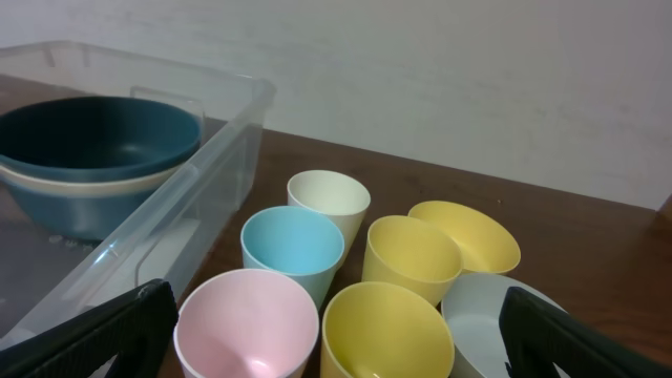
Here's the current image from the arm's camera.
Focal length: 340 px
**Question:** How far does the TCP still need to travel forward to reach the level of the yellow cup seen at (385, 332), in mm? Tell me briefly.
**Answer:** The yellow cup seen at (385, 332): 103 millimeters.

**Question:** How far does the TCP still need to travel forward to reach the level of the pink cup seen at (246, 331), in mm? Tell me briefly.
**Answer:** The pink cup seen at (246, 331): 102 millimeters.

**Question:** How far does the TCP still need to travel forward to reach the level of the yellow bowl seen at (488, 246), in mm? Tell me briefly.
**Answer:** The yellow bowl seen at (488, 246): 257 millimeters.

**Question:** Sideways, where's the pink cup seen at (246, 331) compared to the fingertips, in mm? Tell me briefly.
**Answer:** Maybe 61 millimeters left.

**Question:** What's the left-right separation from the fingertips to the yellow bowl seen at (488, 246), in mm? Tell me briefly.
**Answer:** 177 millimeters right, roughly.

**Question:** Does the yellow cup seen at (385, 332) lie left or right of the jaws? Tell me briefly.
**Answer:** Hmm, right.

